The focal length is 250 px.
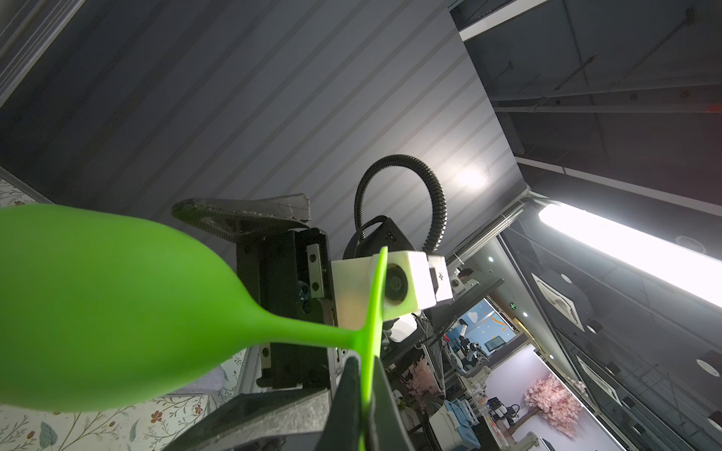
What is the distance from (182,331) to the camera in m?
0.10

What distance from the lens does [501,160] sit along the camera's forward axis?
0.75m

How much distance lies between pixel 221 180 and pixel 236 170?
4.5 cm

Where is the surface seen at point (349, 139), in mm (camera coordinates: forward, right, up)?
(653, -29, 207)

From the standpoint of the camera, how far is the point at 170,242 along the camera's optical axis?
0.11 m

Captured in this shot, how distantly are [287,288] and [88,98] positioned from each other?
2.268 feet

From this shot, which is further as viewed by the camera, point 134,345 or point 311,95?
point 311,95

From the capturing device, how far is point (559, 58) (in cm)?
249.9

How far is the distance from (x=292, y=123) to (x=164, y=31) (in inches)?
11.41

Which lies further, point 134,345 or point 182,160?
point 182,160

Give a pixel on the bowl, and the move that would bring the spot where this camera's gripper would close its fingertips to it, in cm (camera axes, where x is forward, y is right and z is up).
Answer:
(98, 305), offset (-0.8, -8.9, 2.6)

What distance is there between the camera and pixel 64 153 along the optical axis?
557mm

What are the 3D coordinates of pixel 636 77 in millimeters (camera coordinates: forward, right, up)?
(2029, 2214, 1113)

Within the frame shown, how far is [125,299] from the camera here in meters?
0.09

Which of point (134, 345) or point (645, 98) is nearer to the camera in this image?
point (134, 345)

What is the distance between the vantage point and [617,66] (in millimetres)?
2104

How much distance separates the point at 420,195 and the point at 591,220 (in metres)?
0.41

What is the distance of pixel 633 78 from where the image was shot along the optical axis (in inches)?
80.59
